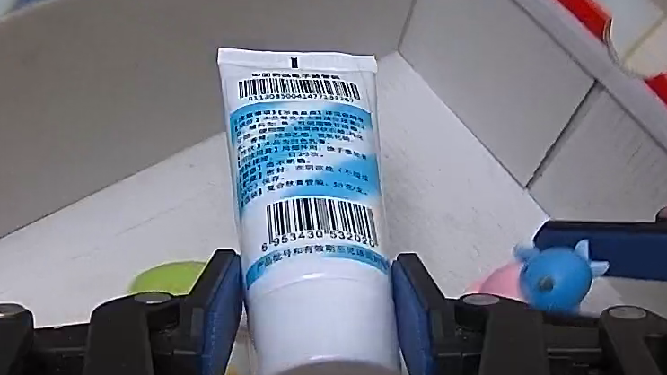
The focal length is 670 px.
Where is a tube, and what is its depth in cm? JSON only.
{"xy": [301, 112], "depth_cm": 16.8}
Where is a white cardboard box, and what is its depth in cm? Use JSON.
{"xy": [41, 157], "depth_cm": 23.9}
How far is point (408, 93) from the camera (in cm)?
33.7
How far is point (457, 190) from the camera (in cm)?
30.5
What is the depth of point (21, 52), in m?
0.199
